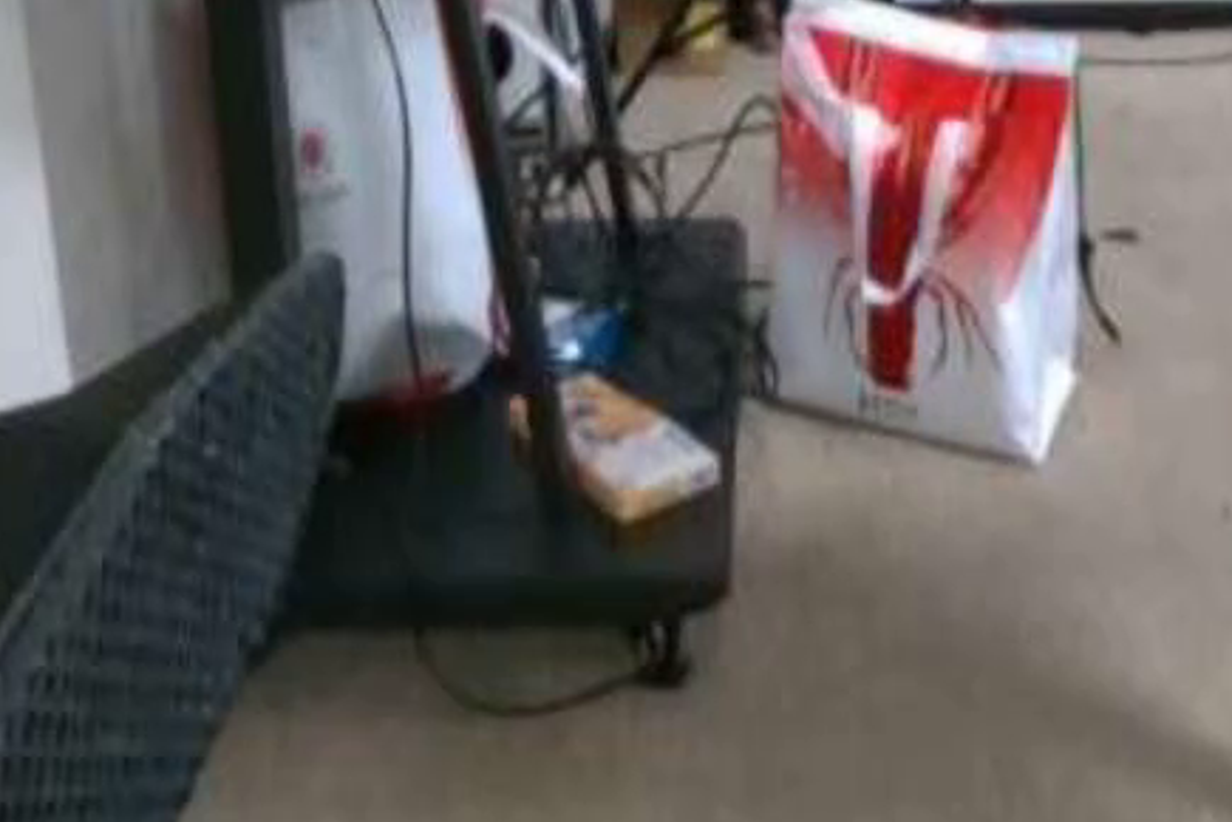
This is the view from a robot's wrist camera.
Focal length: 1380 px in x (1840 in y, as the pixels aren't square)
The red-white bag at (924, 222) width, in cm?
Just about 30.5 centimetres.
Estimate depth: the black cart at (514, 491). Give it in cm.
Somewhere near 112.7 centimetres.
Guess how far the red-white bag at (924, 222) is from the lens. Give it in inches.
Roughly 52.0 inches from the viewpoint.
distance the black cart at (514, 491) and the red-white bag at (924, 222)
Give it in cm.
Best guess: 43.7 centimetres.
